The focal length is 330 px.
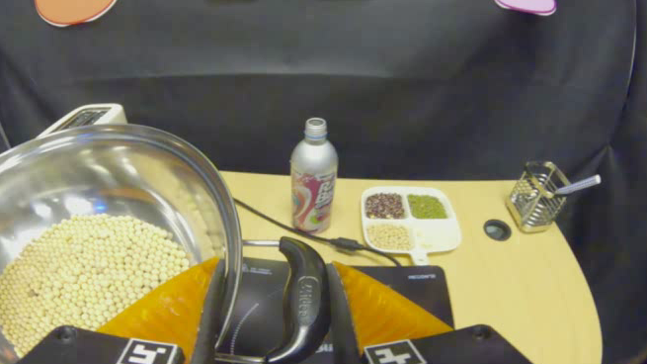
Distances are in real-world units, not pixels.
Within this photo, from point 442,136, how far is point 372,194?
257 millimetres

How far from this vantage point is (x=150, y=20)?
50.0 centimetres

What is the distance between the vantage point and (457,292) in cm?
39.7

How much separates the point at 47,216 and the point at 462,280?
508 mm

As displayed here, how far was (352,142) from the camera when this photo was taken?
0.69 metres

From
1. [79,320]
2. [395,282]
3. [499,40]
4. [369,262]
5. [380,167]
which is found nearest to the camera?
[79,320]

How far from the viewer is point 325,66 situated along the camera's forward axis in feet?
1.93

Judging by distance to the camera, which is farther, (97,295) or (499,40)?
(499,40)

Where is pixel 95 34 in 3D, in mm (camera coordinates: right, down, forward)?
(-497, -361, 493)

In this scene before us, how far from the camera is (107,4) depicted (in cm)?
45.2

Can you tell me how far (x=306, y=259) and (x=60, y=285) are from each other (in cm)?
18.6

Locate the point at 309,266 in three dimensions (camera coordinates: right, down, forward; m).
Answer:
(-0.005, 0.044, 0.141)

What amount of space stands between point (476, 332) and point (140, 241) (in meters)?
0.22

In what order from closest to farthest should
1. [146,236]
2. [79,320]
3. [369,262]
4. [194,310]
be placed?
[194,310] < [79,320] < [146,236] < [369,262]

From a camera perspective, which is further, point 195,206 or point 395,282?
point 395,282

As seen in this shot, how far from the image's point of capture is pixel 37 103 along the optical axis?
57.5cm

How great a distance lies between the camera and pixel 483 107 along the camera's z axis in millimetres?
631

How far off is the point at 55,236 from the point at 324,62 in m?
0.56

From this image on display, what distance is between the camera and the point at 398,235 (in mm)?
479

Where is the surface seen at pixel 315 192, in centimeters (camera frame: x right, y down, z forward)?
(-1.0, 1.6, 43.5)

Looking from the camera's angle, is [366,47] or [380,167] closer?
[366,47]

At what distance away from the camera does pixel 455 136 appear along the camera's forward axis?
0.68 m

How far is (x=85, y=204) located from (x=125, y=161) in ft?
0.20
